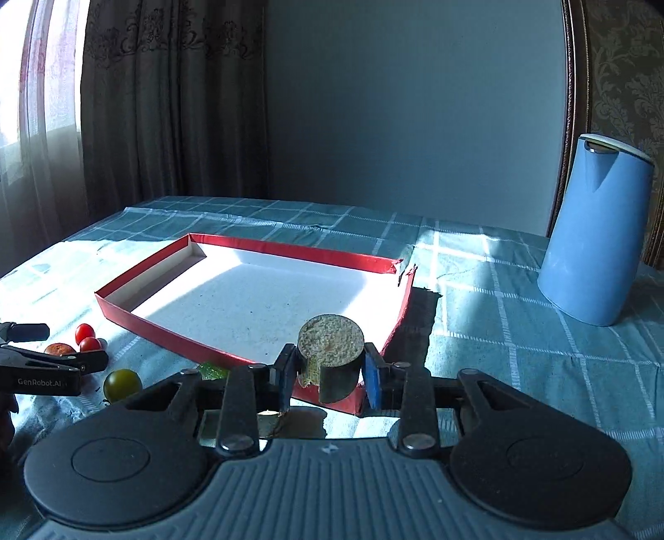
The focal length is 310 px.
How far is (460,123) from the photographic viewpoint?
892 millimetres

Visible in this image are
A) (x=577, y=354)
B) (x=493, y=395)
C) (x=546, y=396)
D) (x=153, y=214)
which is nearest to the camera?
(x=493, y=395)

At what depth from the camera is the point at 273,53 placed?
1.151 m

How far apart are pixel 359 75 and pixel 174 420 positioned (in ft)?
4.123

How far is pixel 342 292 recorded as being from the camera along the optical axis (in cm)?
35.5

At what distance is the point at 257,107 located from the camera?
4.175 feet

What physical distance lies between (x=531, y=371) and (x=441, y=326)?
4.21 inches

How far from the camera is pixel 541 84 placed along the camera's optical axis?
66.3 centimetres

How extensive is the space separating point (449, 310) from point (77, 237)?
2.466 ft

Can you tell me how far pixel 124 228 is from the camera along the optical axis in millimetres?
576

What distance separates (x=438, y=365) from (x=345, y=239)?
287mm

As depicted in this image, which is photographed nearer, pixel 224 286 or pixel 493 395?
pixel 493 395

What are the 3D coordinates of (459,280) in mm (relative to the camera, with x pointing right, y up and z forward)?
(175, -5, 390)

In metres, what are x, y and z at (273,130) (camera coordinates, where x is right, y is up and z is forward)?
(-0.255, 0.683, 1.327)

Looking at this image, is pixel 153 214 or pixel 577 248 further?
pixel 153 214

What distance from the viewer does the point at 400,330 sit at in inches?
11.81

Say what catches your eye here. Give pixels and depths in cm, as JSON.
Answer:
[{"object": "red tray", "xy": [253, 299], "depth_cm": 34.8}]

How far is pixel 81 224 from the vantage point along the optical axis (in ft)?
2.578
